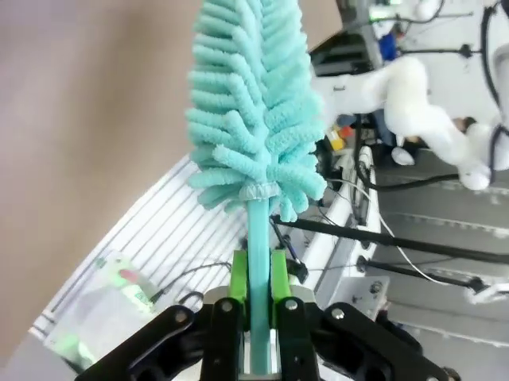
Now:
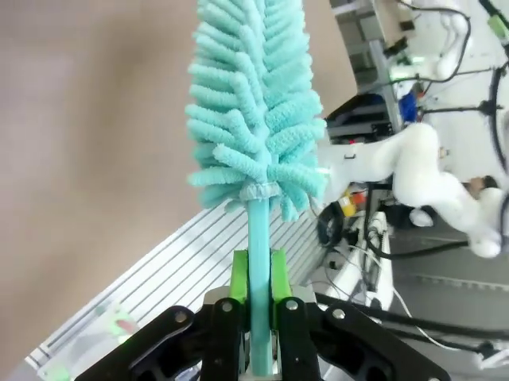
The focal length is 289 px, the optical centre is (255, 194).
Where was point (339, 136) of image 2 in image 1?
[320, 75]
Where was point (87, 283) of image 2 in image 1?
[90, 230]
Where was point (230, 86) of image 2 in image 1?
moved
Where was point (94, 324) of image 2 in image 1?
[96, 278]
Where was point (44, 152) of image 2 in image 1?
[34, 92]
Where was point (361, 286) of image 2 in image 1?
[352, 220]
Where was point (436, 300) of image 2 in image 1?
[420, 237]
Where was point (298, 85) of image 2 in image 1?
moved
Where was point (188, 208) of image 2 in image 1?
[188, 140]
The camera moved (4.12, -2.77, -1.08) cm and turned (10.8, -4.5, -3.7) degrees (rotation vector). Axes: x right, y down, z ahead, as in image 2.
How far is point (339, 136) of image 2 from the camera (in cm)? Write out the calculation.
Same point in image 1: (320, 75)
Lens distortion: too large to triangulate
Depth by eye ≈ 200.8 cm
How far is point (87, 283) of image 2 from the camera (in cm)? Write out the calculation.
Same point in image 1: (90, 230)
Lens distortion: too large to triangulate
Depth by eye ≈ 33.0 cm
